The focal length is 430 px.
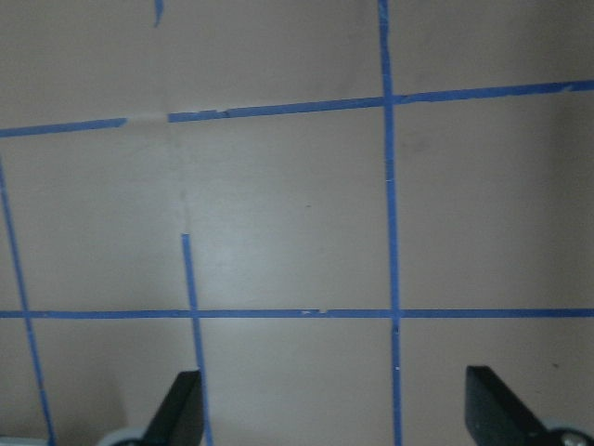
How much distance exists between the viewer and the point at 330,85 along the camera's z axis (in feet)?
1.530

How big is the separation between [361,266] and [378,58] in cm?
22.8

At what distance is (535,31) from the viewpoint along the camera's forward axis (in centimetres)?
42.8

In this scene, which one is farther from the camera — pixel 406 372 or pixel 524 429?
pixel 406 372

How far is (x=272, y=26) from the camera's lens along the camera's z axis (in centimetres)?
46.4

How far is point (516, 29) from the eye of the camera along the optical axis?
1.410ft

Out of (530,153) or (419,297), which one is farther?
(419,297)

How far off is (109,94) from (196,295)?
0.260 m

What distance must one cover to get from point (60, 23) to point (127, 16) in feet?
0.276

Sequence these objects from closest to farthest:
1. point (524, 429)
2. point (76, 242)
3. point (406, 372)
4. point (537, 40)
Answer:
1. point (524, 429)
2. point (537, 40)
3. point (406, 372)
4. point (76, 242)

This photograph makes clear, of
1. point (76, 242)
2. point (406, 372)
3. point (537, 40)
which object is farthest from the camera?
point (76, 242)

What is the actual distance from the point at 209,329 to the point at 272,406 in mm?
128

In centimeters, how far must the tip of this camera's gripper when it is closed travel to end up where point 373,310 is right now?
35.7

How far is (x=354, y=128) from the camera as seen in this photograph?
471 millimetres

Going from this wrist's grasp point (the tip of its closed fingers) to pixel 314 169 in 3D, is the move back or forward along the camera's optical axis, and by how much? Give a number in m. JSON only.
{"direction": "forward", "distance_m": 0.326}

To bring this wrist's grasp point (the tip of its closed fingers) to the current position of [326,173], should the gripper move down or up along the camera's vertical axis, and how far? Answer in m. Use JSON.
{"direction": "up", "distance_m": 0.113}

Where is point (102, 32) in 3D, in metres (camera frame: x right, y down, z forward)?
(-0.224, -0.218, 0.492)

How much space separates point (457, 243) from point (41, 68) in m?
0.525

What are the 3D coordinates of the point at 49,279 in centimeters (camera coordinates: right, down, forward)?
(-32.6, 7.3, 56.4)

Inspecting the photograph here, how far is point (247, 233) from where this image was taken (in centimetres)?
51.2

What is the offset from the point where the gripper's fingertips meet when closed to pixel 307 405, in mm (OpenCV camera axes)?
(-1, 171, 382)

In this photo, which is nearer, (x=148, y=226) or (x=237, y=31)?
(x=237, y=31)

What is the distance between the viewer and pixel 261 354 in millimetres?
539

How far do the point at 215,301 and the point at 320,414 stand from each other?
194 mm

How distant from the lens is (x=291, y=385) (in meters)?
0.540

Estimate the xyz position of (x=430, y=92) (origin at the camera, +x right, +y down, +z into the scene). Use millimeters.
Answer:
(138, -137, 453)

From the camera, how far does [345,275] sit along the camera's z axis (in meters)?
0.503
